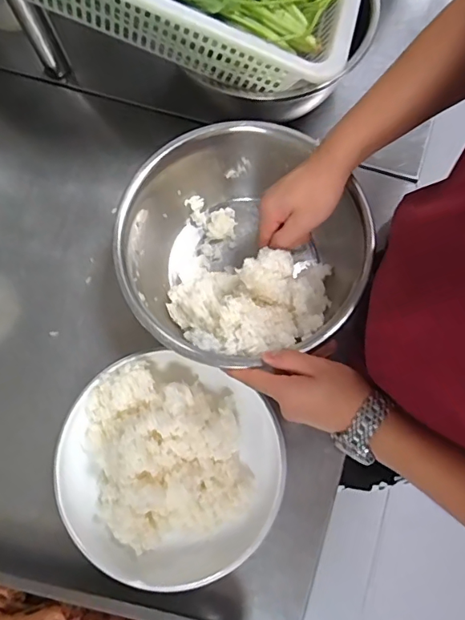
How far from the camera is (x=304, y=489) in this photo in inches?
21.89

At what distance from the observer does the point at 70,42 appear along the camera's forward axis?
689 millimetres

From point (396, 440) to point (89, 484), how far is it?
0.339m

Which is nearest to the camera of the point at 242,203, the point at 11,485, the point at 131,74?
the point at 11,485

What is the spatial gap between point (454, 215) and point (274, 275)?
184 mm

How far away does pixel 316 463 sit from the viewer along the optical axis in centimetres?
56.2

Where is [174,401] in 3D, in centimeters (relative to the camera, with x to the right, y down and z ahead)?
(-6.2, 9.8, 51.6)

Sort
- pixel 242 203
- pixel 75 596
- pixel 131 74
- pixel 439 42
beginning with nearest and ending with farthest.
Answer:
pixel 439 42 → pixel 75 596 → pixel 242 203 → pixel 131 74

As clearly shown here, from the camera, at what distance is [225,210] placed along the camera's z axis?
636 mm

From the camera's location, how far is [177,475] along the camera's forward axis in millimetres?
495

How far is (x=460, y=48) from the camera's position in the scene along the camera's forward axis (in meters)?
0.434

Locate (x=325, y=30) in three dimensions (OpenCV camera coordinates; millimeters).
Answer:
(105, -314, 543)

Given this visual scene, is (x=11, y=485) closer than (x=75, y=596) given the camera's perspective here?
No

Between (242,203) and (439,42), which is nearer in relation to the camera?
(439,42)

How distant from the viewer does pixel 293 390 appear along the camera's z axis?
17.75 inches

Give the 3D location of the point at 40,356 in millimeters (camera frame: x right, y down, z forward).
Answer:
(-242, 58, 612)

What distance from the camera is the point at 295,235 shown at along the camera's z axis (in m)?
0.501

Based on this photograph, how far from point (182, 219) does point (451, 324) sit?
380 millimetres

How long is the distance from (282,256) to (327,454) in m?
0.242

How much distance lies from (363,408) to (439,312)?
123 millimetres

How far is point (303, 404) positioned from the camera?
451mm

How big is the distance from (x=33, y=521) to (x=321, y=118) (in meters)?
0.641

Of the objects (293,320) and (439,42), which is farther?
(293,320)
